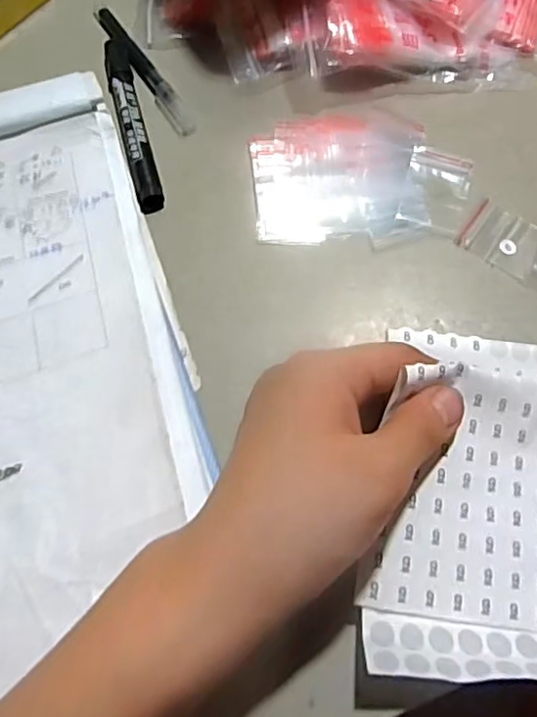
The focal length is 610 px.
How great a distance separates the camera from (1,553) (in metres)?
0.303

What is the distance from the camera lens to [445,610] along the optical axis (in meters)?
0.281

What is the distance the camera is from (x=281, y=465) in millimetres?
233

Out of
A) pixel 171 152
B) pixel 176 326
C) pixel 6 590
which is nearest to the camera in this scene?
pixel 6 590

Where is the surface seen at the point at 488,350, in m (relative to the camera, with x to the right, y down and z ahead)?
(0.108, -0.006, 0.297)

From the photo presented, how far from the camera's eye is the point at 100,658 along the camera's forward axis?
0.231 meters

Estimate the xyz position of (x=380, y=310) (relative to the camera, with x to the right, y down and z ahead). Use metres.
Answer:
(0.063, -0.029, 0.338)

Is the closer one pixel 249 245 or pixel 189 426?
pixel 189 426

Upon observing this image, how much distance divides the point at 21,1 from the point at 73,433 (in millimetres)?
306

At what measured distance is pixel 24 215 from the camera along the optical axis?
355 mm

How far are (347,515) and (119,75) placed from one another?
1.024 ft

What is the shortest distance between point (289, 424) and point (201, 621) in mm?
65

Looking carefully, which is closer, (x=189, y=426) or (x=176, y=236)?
(x=189, y=426)

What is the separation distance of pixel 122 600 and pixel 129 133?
9.94 inches

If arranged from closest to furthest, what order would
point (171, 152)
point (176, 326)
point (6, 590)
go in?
point (6, 590)
point (176, 326)
point (171, 152)

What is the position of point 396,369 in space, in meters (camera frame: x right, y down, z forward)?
(0.056, 0.002, 0.267)

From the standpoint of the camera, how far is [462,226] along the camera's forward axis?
13.69 inches

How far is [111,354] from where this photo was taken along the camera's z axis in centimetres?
32.8

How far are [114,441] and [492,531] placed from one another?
6.88 inches

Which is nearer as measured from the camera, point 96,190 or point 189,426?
point 189,426

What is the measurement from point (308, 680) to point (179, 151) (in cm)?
28.1

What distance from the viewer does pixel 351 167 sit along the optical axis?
0.359m

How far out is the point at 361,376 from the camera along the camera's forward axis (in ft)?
0.837
